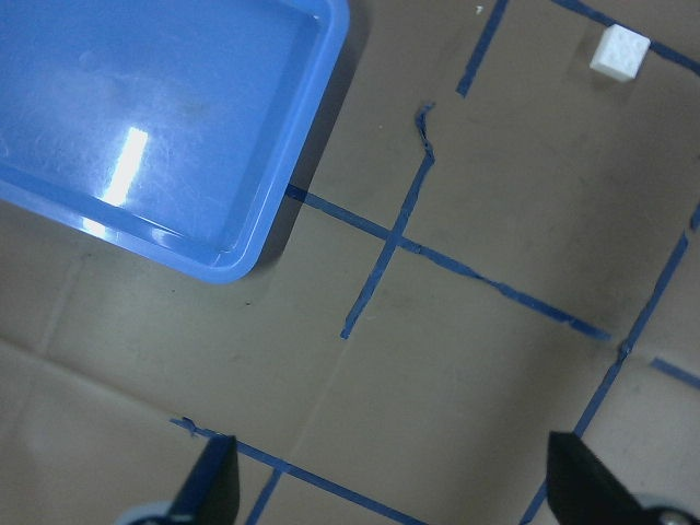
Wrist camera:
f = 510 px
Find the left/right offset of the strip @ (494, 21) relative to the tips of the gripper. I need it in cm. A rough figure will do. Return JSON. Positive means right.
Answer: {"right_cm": 11}
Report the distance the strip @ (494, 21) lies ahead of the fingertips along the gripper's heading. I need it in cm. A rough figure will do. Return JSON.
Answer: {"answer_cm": 29}
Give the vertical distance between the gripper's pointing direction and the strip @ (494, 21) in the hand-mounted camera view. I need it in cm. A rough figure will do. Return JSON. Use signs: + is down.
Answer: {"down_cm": -24}
